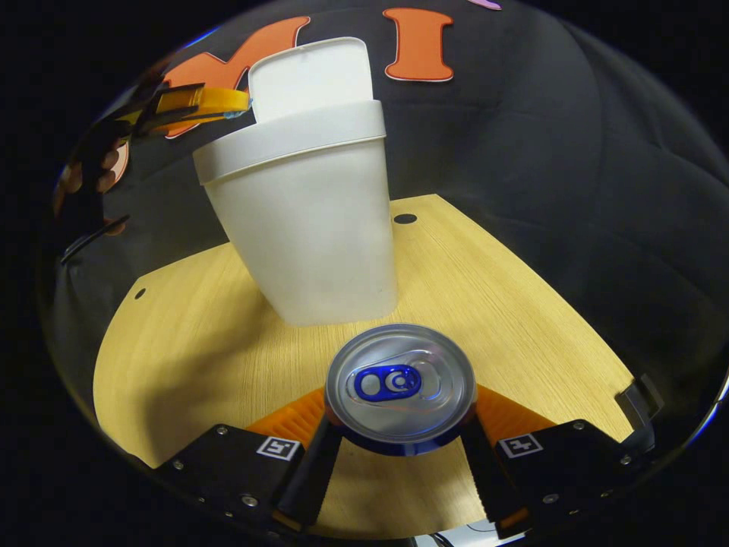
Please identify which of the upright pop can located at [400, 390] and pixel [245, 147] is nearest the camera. The upright pop can located at [400, 390].
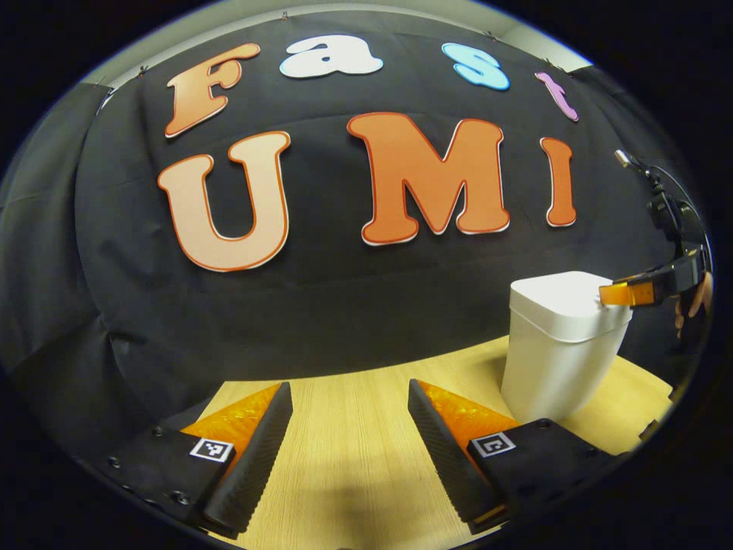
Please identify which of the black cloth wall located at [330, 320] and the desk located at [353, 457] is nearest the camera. The desk.
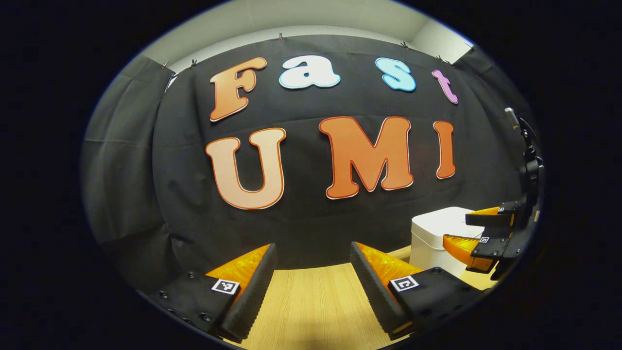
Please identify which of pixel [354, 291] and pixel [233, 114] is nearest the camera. Pixel [354, 291].
